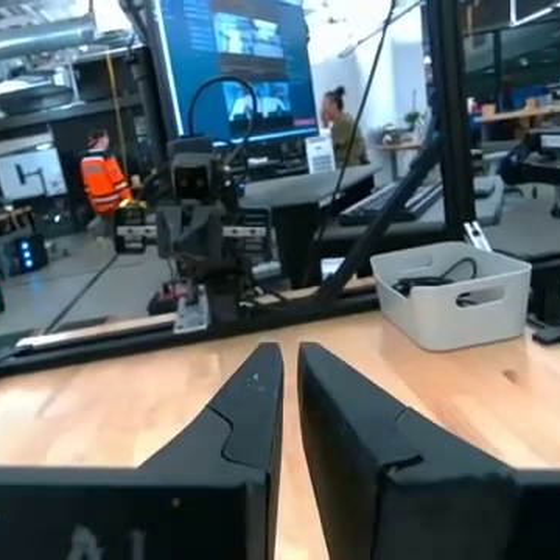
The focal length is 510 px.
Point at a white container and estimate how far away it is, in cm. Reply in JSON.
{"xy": [467, 313], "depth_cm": 55.6}
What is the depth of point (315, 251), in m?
1.049
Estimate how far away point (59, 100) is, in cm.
527.5
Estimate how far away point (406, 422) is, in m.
0.070
